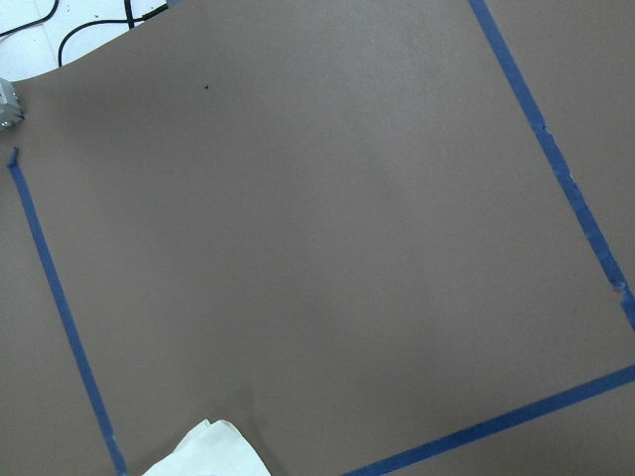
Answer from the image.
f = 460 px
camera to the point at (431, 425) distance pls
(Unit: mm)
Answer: about 326 mm
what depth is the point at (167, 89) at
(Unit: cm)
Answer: about 38.3 cm
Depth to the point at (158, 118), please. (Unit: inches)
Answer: about 15.1 in
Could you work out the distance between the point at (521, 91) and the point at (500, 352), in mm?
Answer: about 188 mm
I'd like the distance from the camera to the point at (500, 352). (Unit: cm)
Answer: about 32.2 cm
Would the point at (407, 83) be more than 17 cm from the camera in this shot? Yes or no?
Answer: yes
